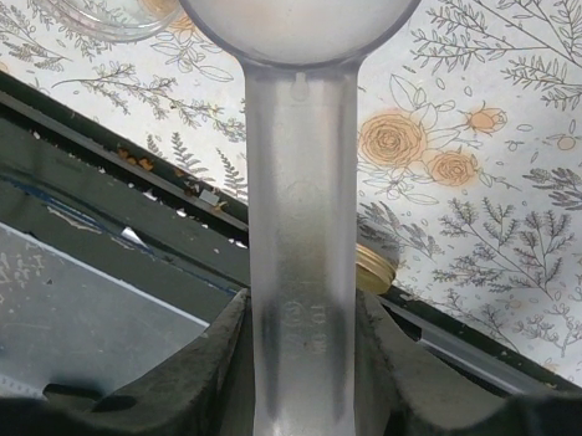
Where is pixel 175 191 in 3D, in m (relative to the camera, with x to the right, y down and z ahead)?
(-0.088, -0.020, 0.418)

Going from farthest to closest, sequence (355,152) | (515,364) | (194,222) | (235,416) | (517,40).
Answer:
(515,364) > (194,222) > (517,40) > (355,152) > (235,416)

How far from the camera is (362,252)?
364 millimetres

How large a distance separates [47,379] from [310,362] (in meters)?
0.66

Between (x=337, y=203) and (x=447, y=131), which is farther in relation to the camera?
(x=447, y=131)

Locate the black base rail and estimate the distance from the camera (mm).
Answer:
(25, 163), 409 mm

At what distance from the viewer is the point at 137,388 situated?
79 mm

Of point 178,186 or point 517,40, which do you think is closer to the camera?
point 517,40

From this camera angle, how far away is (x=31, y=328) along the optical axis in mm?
595

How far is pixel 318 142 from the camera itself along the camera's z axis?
0.11 m

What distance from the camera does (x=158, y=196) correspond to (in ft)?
1.33

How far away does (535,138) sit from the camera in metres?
0.30

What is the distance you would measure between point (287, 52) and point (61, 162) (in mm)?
344

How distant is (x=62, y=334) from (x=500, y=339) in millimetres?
448

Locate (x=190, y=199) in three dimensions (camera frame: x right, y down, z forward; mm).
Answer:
(-77, -14, 420)

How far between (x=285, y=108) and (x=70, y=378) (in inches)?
25.90

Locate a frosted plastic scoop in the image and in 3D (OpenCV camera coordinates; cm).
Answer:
(305, 237), at (0.3, 0.4, 11.6)

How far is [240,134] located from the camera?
34.5 cm

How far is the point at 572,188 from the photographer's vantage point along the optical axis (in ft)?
1.04
